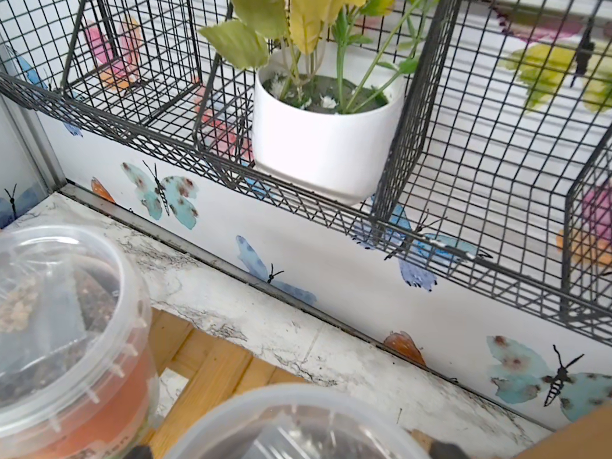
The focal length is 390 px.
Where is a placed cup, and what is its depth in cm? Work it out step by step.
Pixel: (18, 371)
Edge pixels: (7, 458), (39, 226)
Size in pixels = √((39 − 7)² + (458 − 226)²) = 234 px
Actual size ≈ 6.7 cm
Depth = focal length × actual size / size in pixels = 390 × 6.7 / 234 = 11.2 cm
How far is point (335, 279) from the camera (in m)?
0.496
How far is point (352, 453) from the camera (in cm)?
8.6
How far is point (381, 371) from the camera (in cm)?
47.9
